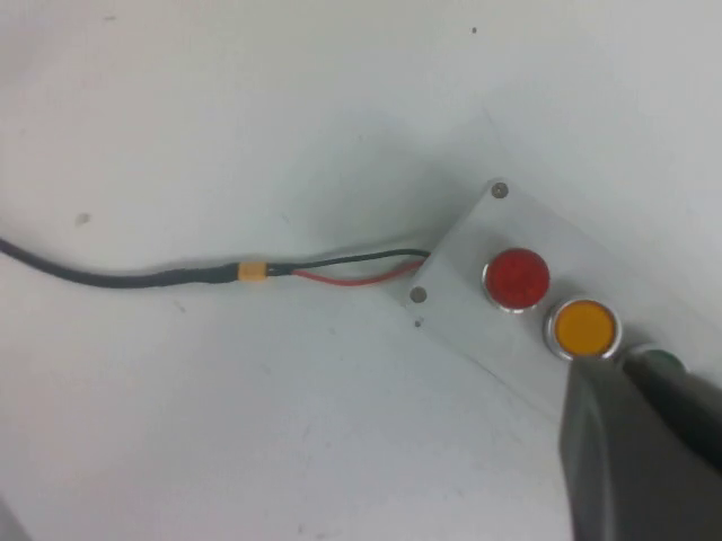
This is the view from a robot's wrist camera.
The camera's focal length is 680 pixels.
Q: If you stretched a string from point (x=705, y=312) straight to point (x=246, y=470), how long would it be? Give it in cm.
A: 25.5
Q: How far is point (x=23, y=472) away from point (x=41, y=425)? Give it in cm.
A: 2.8
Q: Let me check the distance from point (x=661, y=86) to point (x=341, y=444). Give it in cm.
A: 25.9
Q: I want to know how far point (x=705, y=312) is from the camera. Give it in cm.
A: 35.2
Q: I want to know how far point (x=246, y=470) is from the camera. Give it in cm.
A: 37.3
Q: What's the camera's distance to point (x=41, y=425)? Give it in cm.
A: 38.5
